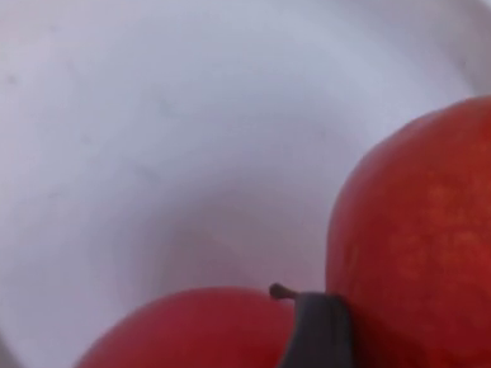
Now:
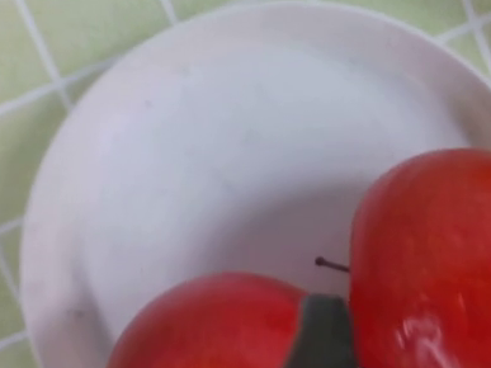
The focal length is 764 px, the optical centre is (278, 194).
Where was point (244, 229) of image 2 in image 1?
[177, 226]
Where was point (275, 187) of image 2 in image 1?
[209, 167]
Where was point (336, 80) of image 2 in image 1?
[266, 12]
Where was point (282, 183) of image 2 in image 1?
[216, 161]
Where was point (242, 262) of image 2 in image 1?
[183, 267]
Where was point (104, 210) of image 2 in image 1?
out of view
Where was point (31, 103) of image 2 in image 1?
out of view
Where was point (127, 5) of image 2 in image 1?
out of view
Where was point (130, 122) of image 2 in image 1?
out of view
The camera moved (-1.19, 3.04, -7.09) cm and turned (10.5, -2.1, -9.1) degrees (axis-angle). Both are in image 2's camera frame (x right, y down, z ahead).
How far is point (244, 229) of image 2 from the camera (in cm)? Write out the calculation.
Same point in image 1: (177, 226)
Lens distortion: small
With the camera's turn undone = (177, 226) rotated by (-10.5, 2.1, 9.1) degrees = (188, 353)
Shift in y = 353 - 229 = 124 px
Pixels from centre = 353 - 194 = 159 px
Depth = (focal length * move down - pixels from centre * move ahead) / shift = (764 * 3.04 - 159 * (-7.09)) / 124 = (2322.56 - (-1127.31)) / 124 = 3449.87 / 124 = 27.8 cm
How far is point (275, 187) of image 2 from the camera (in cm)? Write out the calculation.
Same point in image 1: (209, 167)
Lens distortion: small
With the camera's turn undone = (209, 167) rotated by (-10.5, 2.1, 9.1) degrees = (231, 299)
Shift in y = 299 - 187 = 112 px
Pixels from centre = 299 - 194 = 105 px
Depth = (focal length * move down - pixels from centre * move ahead) / shift = (764 * 3.04 - 105 * (-7.09)) / 112 = (2322.56 - (-744.45)) / 112 = 3067.01 / 112 = 27.4 cm
